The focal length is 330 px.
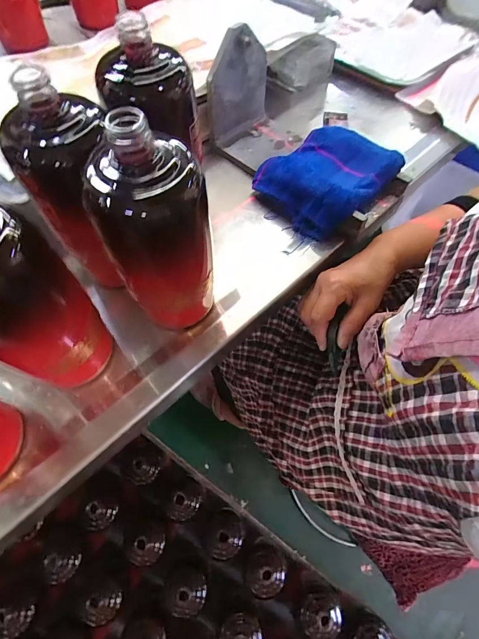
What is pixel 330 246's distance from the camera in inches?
15.38

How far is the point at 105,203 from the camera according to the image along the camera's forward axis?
205mm

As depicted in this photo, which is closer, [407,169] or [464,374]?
[464,374]

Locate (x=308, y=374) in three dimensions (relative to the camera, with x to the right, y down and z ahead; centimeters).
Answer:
(10.2, 8.0, 48.7)

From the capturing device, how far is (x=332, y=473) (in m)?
0.42

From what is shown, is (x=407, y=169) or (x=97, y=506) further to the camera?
(x=97, y=506)

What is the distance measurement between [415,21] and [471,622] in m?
1.26

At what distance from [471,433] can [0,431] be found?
342 mm

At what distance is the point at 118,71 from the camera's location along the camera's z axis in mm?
262

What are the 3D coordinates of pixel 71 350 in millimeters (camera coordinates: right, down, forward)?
(-147, 27, 289)

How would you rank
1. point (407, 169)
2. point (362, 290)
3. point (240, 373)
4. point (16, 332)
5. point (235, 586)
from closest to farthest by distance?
point (16, 332), point (362, 290), point (407, 169), point (240, 373), point (235, 586)

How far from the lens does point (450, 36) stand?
704mm

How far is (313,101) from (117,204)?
49.3 cm

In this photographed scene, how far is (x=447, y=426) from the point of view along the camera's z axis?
0.19m

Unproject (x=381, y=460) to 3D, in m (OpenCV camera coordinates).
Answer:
(0.141, 0.140, 0.329)

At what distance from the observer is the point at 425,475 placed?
0.23 meters

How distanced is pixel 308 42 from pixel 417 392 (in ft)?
1.80

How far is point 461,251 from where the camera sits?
0.25 metres

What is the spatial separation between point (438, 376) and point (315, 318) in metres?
0.16

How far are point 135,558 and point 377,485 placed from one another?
0.49m

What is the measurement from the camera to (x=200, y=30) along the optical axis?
0.74 metres

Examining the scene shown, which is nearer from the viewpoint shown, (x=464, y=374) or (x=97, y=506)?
(x=464, y=374)

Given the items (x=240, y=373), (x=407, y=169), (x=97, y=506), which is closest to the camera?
(x=407, y=169)
